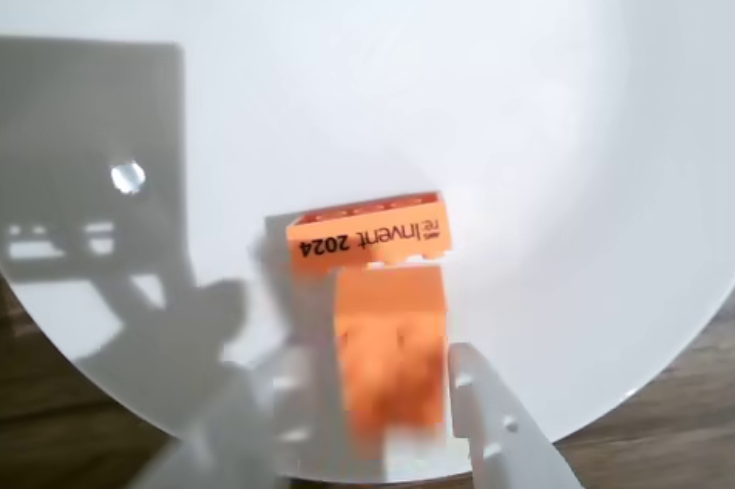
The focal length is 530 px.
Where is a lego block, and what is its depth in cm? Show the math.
Pixel: (388, 230)
Edges: (289, 247), (447, 223)
Size in the image = sqrt((447 - 289)^2 + (247 - 223)^2) = 160 px
Physical size: about 3.3 cm
Depth = focal length * physical size / size in the image = 530 * 3.3 / 160 = 10.9 cm
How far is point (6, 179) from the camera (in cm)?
12.0
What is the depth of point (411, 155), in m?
0.132
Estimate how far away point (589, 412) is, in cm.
11.1
